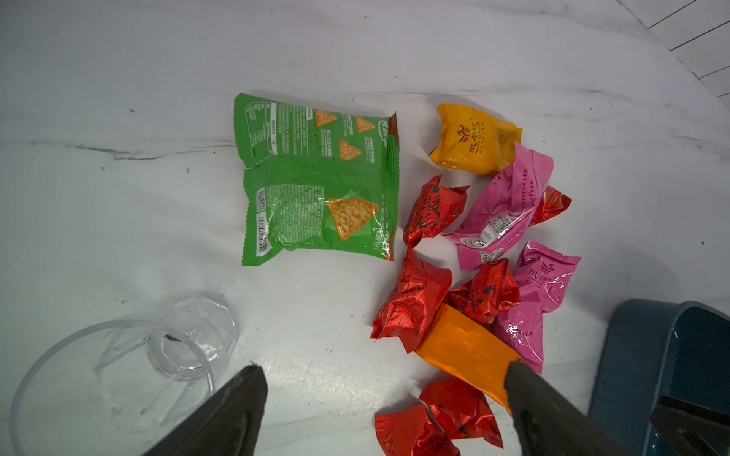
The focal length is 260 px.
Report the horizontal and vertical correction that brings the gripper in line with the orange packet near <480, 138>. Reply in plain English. 0.105 meters to the right and 0.048 meters up in the tool frame.
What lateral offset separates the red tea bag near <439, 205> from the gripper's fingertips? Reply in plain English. Something like 0.059 meters to the right.
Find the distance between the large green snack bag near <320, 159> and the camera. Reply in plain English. 0.201 meters from the camera.
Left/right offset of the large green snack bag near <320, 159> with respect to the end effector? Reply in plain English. Around 0.041 meters to the left.
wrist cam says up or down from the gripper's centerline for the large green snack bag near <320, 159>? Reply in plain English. Up, toward the large green snack bag near <320, 159>.
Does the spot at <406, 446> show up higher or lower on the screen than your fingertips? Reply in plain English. The spot at <406, 446> is lower in the image.
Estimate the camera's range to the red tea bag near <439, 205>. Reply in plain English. 0.226 meters.
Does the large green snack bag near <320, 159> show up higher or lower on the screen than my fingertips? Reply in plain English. In the image, the large green snack bag near <320, 159> appears higher than the fingertips.
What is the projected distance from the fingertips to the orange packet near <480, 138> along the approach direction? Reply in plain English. About 0.197 meters.
